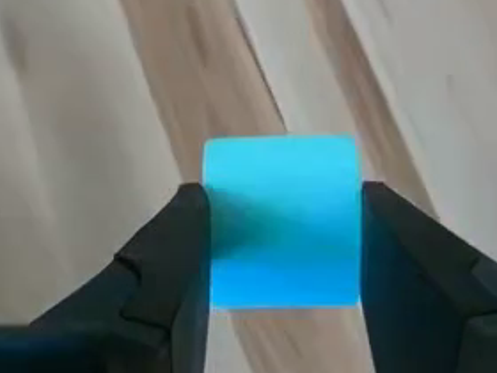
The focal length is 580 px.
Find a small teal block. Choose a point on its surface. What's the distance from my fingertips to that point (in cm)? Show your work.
Where the fingertips would meet: pixel (284, 216), depth ≈ 11.0 cm
Small teal block: pixel (281, 180), depth ≈ 10.9 cm
Ahead = object depth − fingertip depth = 10.9 − 11.0 = -0.1 cm
Right of the fingertips ≈ -0.1 cm
Down from the fingertips ≈ -0.7 cm
Straight-line distance = √(ahead² + right² + down²) = √((-0.1)² + (-0.1)² + (-0.7)²) = 0.7 cm
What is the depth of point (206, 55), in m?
0.222
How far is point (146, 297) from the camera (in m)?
0.065
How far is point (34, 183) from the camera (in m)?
0.196
